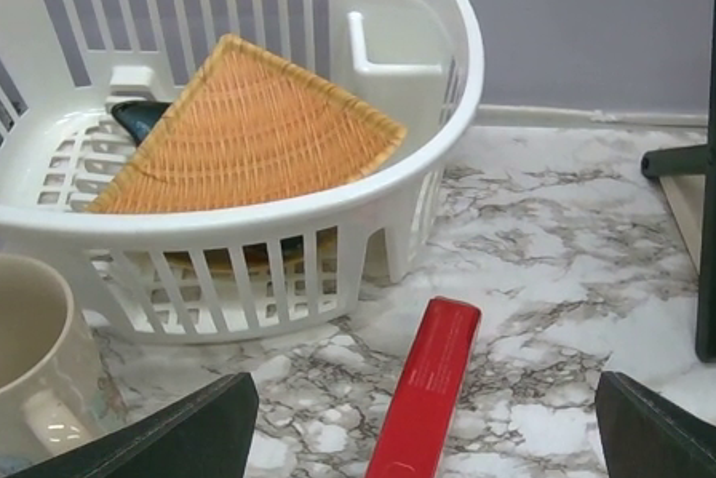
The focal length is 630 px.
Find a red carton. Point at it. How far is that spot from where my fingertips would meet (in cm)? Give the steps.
Where the fingertips would meet: pixel (420, 387), depth ≈ 14.9 cm
Red carton: pixel (411, 461), depth ≈ 38.3 cm
Ahead = object depth - fingertip depth = 38.3 - 14.9 = 23.4 cm
Right of the fingertips ≈ -1.5 cm
Down from the fingertips ≈ 7.5 cm
Distance = √(ahead² + right² + down²) = √(23.4² + (-1.5)² + 7.5²) = 24.6 cm
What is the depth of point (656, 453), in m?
0.11
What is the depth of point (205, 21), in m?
0.55
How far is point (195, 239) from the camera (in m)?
0.34
